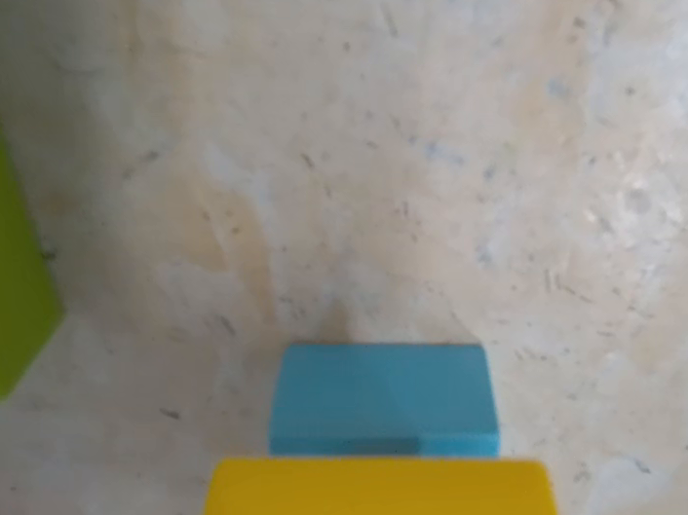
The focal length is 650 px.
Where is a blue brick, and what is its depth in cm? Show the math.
Location: (364, 399)
Endpoints: (274, 399), (493, 401)
Size in the image = √((493 - 274)² + (401 - 399)²) = 219 px
Actual size ≈ 3.0 cm
Depth = focal length · actual size / size in the image = 650 · 3.0 / 219 = 8.9 cm
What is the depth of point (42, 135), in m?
0.08
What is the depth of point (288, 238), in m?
0.09
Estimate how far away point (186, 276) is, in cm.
9.5
